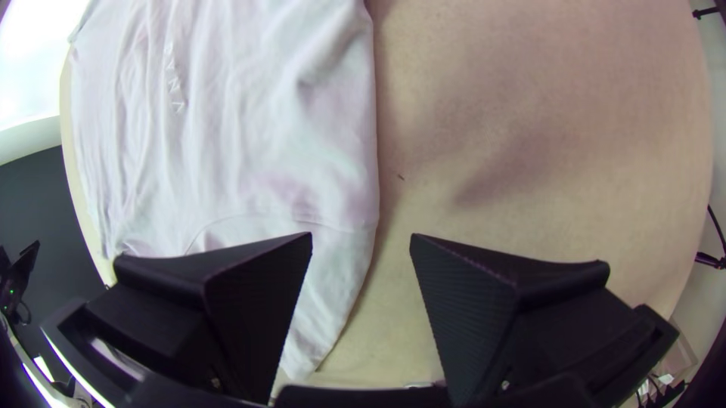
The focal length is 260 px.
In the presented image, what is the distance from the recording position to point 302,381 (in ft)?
0.675

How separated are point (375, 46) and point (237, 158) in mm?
104

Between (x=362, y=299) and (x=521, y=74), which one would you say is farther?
(x=362, y=299)

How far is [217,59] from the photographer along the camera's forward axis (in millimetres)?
137

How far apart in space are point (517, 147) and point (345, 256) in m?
0.109

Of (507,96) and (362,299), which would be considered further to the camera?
(362,299)

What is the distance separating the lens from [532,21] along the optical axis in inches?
3.55

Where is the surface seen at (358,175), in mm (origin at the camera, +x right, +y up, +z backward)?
(-1, -2, -131)

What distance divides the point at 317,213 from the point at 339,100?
2.45 inches

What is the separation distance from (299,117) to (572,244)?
17.1 centimetres

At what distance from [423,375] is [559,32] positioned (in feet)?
0.822

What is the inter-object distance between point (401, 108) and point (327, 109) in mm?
37

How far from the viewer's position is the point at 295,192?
0.469ft

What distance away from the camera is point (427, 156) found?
0.398ft

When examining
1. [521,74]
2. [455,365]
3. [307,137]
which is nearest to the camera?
[455,365]

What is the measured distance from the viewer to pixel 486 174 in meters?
0.115

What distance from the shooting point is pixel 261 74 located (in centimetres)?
13.2

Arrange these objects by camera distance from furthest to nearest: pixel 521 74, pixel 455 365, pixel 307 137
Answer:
pixel 307 137
pixel 521 74
pixel 455 365

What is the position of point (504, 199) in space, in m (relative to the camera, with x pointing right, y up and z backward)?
(0.071, -0.014, -0.116)

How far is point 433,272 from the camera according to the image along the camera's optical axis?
83 millimetres

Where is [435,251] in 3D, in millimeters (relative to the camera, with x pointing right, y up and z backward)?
(24, -26, -80)

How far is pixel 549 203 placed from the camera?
0.109 meters

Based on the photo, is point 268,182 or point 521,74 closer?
point 521,74
